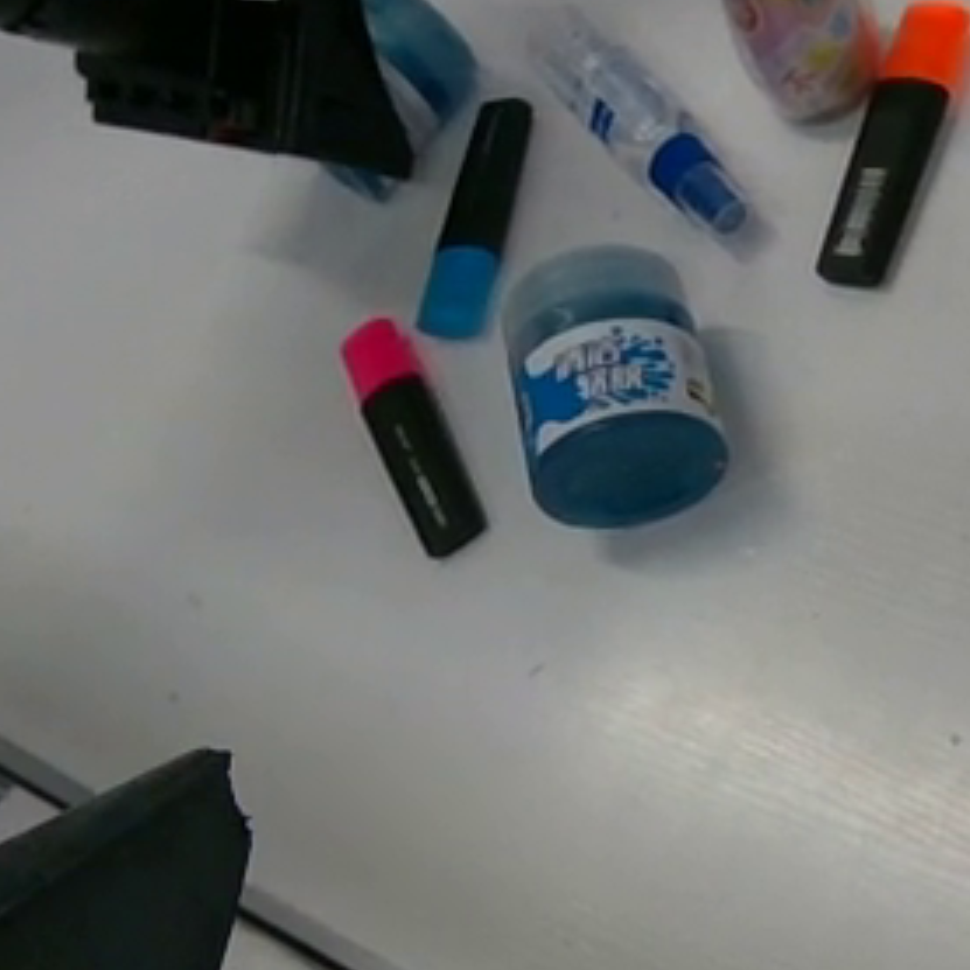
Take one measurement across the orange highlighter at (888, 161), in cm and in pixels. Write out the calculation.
Real span ≈ 10.7 cm
Edge pixels: (841, 285), (948, 4)
Span in the image = sqrt((948 - 841)^2 + (285 - 4)^2) = 301 px
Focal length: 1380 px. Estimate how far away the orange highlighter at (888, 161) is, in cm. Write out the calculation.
Depth = focal length * real span / span in the image = 1380 * 10.7 / 301 = 49.1 cm
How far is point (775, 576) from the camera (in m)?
0.44
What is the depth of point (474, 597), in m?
0.49
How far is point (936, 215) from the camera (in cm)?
46.3
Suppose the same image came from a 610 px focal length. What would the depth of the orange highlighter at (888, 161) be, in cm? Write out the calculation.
Depth = focal length * real span / span in the image = 610 * 10.7 / 301 = 21.7 cm
